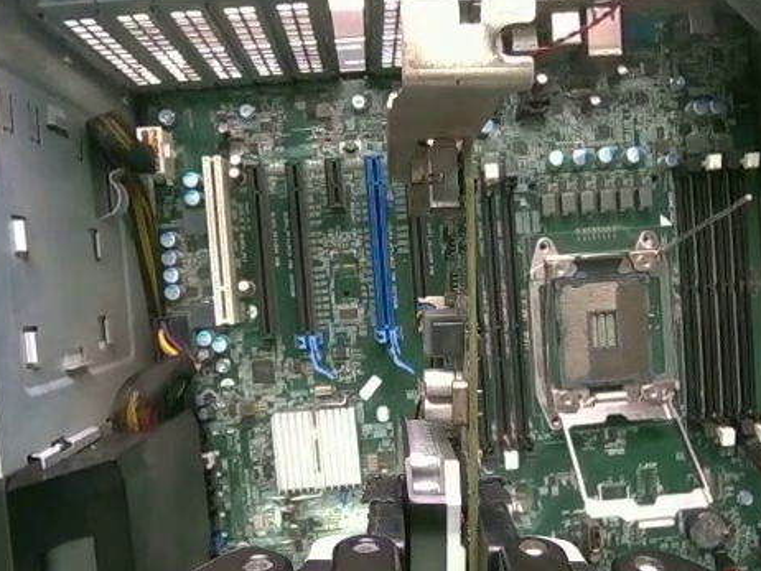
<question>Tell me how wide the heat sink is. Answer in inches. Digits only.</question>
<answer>1.7</answer>
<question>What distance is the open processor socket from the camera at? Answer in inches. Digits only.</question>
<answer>13.6</answer>
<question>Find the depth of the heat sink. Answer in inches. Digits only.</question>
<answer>13.4</answer>
